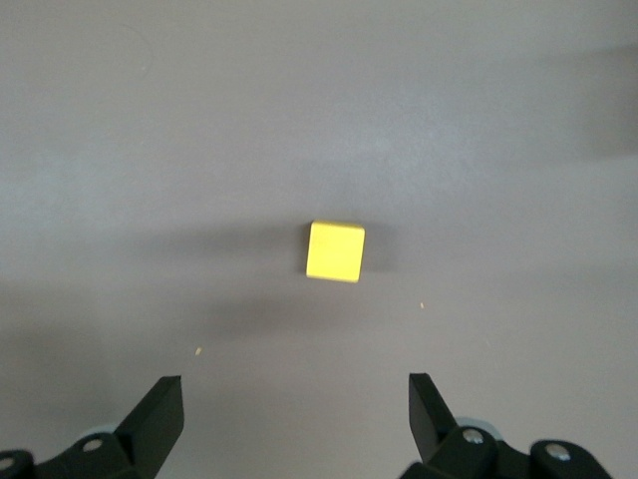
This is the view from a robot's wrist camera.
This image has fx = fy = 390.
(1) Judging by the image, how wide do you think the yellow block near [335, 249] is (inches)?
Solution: 1.9 in
